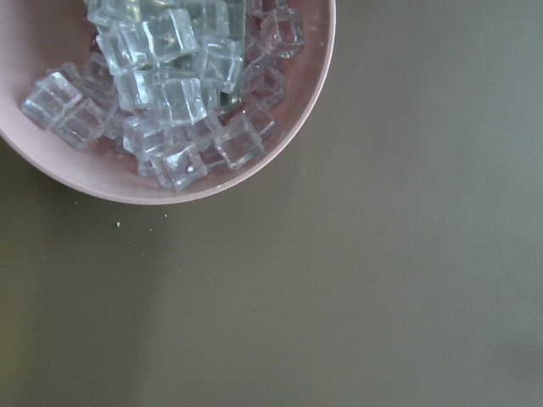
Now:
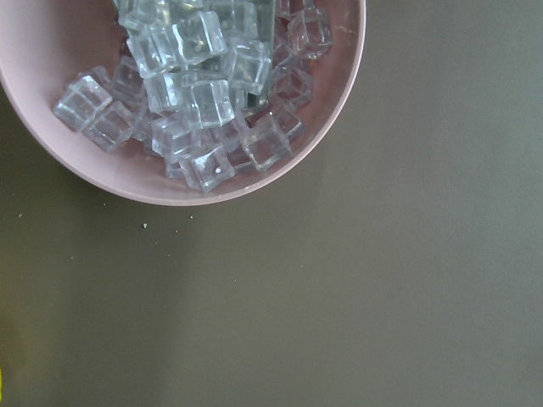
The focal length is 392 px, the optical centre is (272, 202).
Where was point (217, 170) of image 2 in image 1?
[190, 169]
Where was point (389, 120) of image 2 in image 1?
[362, 119]
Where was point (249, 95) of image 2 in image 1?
[221, 93]
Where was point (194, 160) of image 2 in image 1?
[166, 158]
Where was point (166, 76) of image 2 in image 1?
[137, 74]
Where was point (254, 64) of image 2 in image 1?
[225, 62]
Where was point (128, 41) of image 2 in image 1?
[98, 38]
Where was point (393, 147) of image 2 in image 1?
[365, 146]
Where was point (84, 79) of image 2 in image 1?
[52, 75]
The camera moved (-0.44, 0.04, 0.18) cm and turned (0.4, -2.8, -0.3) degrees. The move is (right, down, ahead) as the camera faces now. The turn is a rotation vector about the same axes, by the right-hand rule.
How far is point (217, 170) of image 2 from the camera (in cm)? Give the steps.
In image 1: (190, 169)
Lens distortion: small
Corrected for the turn = (190, 169) rotated by (-0.4, 2.8, 0.3) degrees = (210, 172)
Disparity in x = 210 - 217 = -7 px, too small to triangulate
Depth by eye: about 23.3 cm
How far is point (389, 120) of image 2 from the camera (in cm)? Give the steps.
In image 1: (362, 119)
Lens distortion: small
Corrected for the turn = (362, 119) rotated by (-0.4, 2.8, 0.3) degrees = (383, 121)
Disparity in x = 383 - 389 = -6 px, too small to triangulate
Depth by eye: about 30.6 cm
